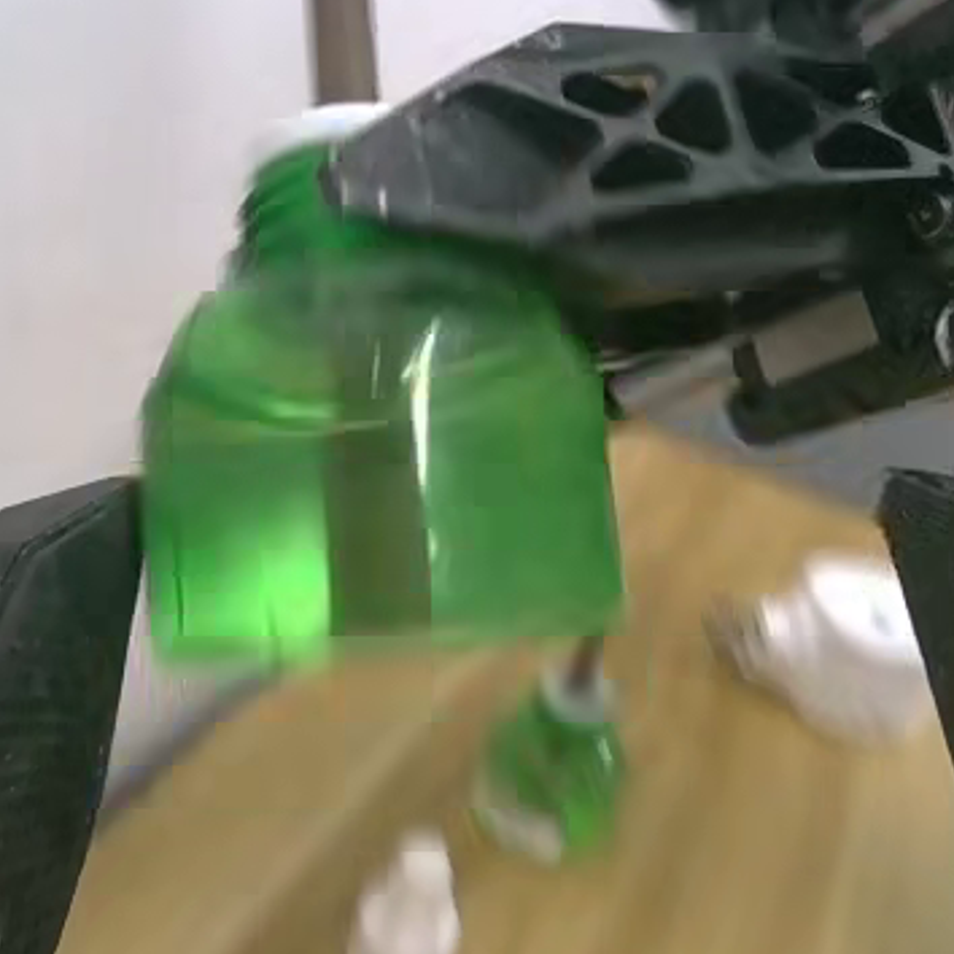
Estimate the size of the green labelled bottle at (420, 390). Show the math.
Actual size ~ 4.1 cm
Edges: (143, 418), (594, 374)
Size in the image = sqrt((594 - 143)**2 + (418 - 374)**2) = 453 px
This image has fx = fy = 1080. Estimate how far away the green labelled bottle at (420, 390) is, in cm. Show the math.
Depth = focal length * actual size / size in the image = 1080 * 4.1 / 453 = 9.8 cm
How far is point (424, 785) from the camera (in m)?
0.331
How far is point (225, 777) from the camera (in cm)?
32.2
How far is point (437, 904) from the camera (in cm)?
26.4
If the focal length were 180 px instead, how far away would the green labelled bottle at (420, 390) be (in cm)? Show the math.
Depth = focal length * actual size / size in the image = 180 * 4.1 / 453 = 1.6 cm
